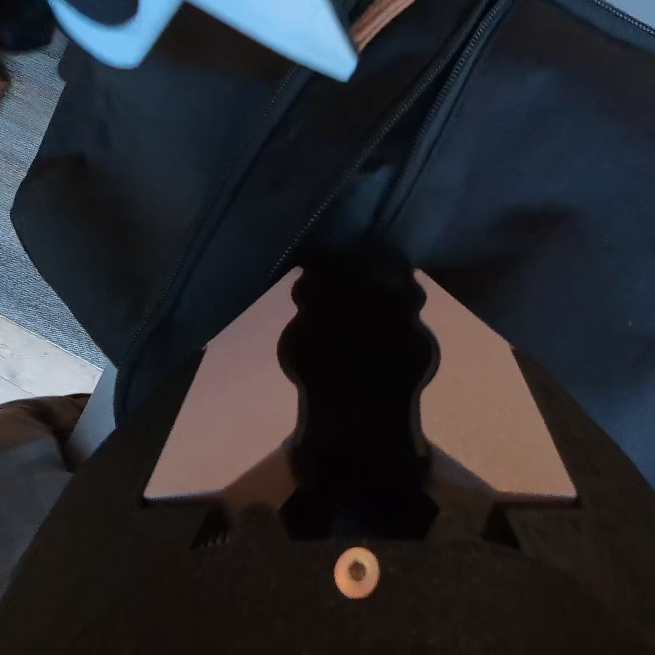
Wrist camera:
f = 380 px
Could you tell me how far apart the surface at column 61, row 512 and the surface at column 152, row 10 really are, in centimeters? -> 11 cm
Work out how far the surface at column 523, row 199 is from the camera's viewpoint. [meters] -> The camera is 0.13 m from the surface at column 523, row 199.
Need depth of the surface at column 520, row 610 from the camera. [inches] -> That's 2 in.
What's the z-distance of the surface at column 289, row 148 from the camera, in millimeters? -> Close to 151 mm.
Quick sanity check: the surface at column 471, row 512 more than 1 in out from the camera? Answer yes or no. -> Yes
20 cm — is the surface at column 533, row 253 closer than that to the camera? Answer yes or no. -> Yes
